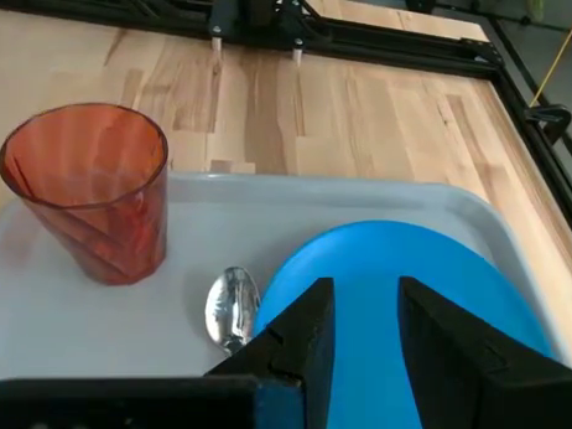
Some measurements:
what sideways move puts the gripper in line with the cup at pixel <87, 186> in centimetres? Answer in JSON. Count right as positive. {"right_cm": -18.5}
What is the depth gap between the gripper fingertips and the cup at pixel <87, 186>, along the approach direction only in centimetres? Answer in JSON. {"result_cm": 17.6}
